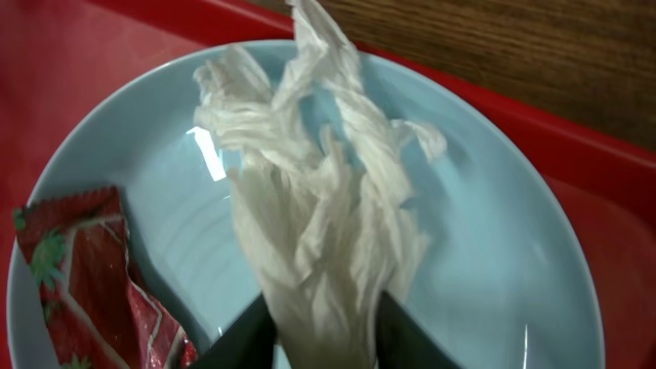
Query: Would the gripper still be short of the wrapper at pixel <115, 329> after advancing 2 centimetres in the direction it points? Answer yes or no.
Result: No
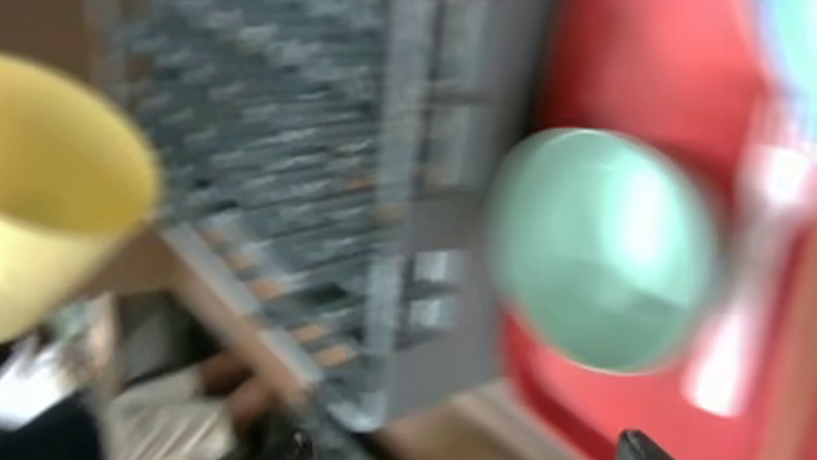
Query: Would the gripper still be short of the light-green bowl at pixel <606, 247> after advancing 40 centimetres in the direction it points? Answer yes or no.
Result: No
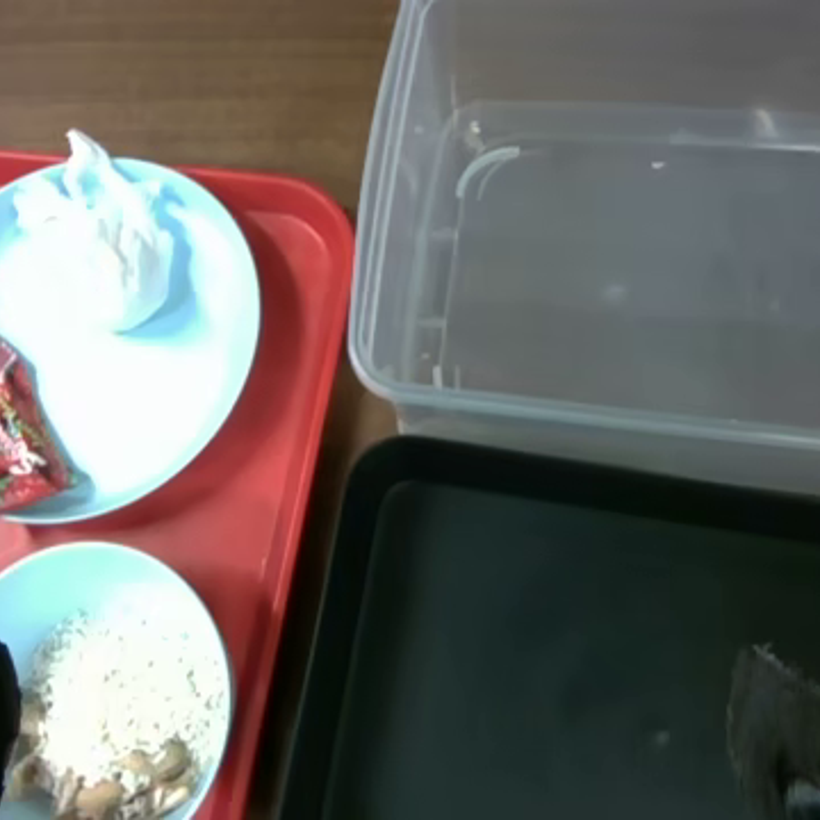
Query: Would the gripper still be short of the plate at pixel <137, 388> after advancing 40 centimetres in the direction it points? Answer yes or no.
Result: No
